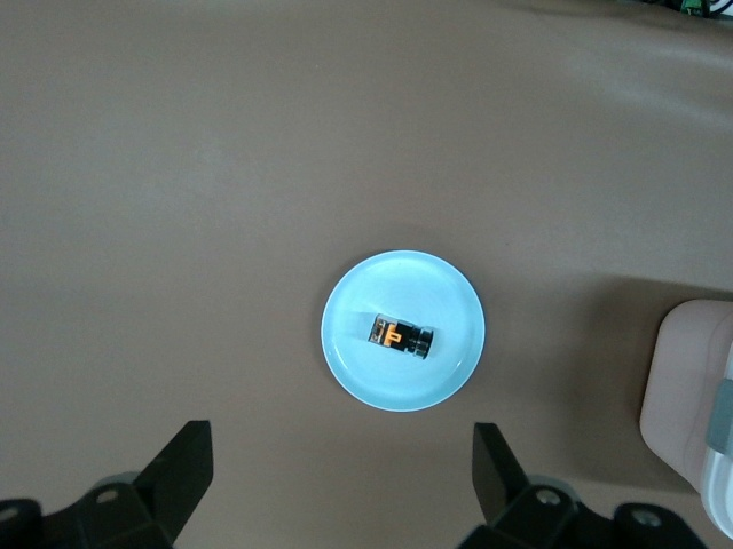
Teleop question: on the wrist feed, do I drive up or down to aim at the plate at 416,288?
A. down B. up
B. up
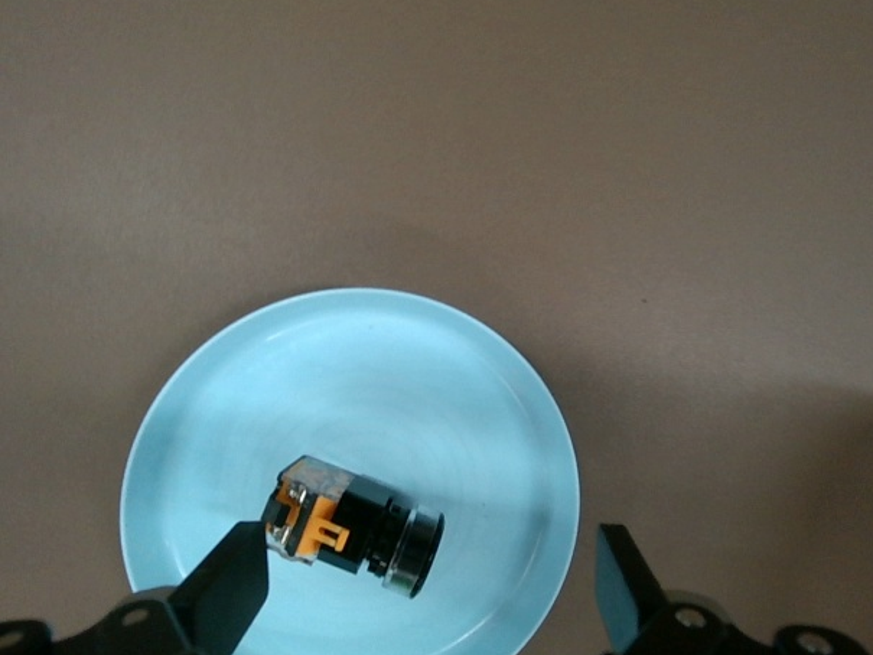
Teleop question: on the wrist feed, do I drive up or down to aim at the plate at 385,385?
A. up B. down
A. up
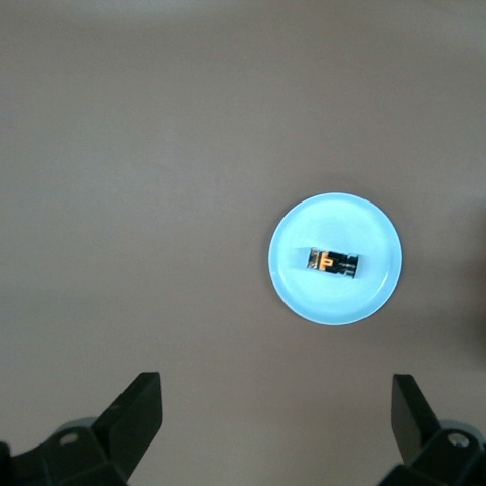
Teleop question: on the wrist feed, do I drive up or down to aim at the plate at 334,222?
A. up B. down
A. up
